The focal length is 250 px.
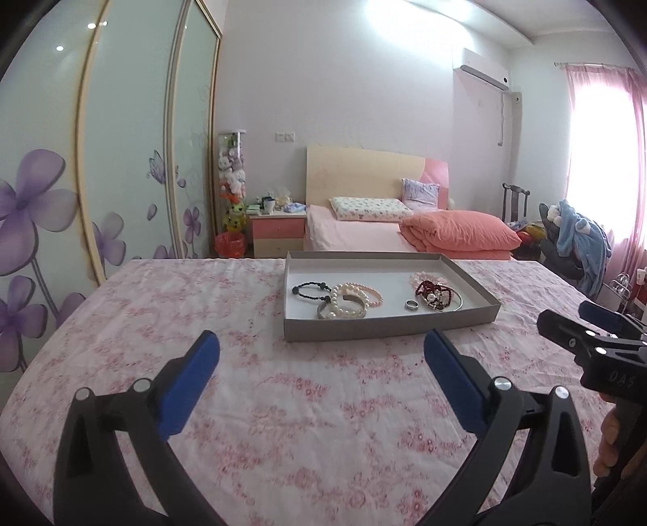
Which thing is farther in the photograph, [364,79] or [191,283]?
[364,79]

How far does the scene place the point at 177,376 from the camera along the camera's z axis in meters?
0.07

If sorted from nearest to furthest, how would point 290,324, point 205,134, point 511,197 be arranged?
point 290,324
point 205,134
point 511,197

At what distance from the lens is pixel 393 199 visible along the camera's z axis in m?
2.23

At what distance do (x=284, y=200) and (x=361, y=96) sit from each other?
4.153 ft

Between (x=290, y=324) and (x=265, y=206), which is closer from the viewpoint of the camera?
(x=290, y=324)

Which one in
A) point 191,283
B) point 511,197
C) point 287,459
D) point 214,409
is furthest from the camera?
point 511,197

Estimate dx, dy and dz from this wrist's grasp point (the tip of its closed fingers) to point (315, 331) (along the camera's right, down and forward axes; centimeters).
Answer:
(-0.9, 4.4, 15.2)

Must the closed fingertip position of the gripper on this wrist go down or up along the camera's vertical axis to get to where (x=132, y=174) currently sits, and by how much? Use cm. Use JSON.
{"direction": "up", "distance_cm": 46.5}

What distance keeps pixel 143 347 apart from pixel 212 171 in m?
2.20

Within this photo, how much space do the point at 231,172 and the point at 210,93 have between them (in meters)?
0.83

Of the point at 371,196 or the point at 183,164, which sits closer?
the point at 183,164

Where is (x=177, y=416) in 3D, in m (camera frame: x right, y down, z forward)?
(-0.048, 0.051, 0.060)

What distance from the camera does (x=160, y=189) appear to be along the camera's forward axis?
46.29 inches

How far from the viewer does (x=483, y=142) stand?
7.367ft

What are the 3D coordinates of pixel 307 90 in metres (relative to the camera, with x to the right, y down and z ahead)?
(-0.144, -1.590, 1.882)

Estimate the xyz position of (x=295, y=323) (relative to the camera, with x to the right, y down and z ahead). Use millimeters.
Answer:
(-31, 68, 276)

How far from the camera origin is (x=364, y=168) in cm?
218.5

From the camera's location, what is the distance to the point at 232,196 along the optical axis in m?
2.00

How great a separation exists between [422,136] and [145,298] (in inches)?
104.28

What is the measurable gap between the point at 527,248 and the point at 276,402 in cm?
266.6

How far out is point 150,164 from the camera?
3.374 feet

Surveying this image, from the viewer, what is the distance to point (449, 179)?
2.40 meters

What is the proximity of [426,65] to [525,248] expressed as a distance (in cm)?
215.5

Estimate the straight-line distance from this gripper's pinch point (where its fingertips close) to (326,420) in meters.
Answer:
0.12

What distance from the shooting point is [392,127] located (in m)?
2.11

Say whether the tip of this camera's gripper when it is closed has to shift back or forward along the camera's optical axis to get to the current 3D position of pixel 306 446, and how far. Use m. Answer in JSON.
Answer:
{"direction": "forward", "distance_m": 0.035}
